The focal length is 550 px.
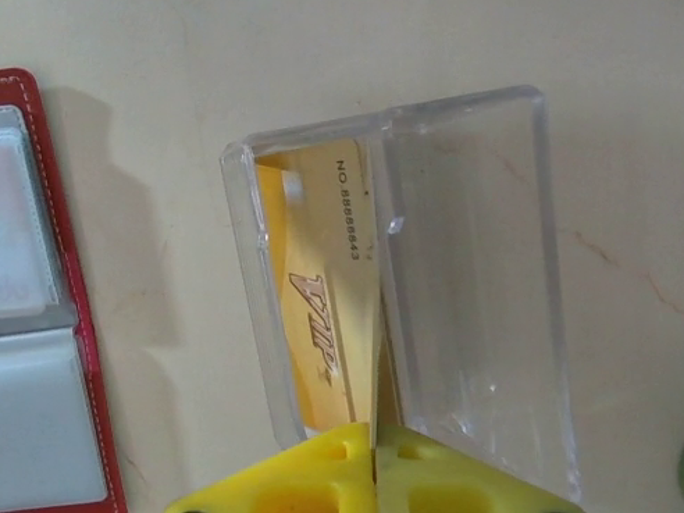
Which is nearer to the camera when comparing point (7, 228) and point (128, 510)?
point (7, 228)

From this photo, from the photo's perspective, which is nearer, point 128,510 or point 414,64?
point 414,64

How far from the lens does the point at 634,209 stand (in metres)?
0.171

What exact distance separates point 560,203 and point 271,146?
0.307 feet

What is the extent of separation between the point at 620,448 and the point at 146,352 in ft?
0.550

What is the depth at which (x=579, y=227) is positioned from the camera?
6.81 inches

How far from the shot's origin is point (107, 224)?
181mm

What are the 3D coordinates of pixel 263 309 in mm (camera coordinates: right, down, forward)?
(-26, 18, 183)

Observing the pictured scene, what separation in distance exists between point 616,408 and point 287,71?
0.157m

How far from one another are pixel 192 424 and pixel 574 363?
5.24 inches

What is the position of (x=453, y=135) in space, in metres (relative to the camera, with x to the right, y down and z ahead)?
(0.035, -0.038, 0.170)

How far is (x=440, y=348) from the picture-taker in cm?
18.3

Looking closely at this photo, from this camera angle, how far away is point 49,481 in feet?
0.620

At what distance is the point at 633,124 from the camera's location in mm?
166

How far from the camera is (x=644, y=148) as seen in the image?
0.549ft

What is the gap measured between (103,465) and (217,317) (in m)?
0.065

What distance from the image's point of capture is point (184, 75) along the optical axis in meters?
0.171

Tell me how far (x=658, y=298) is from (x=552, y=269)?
37 millimetres

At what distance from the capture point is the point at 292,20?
0.167 meters

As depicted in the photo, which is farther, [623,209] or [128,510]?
[128,510]

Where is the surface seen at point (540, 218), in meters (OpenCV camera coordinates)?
(0.064, -0.012, 0.173)
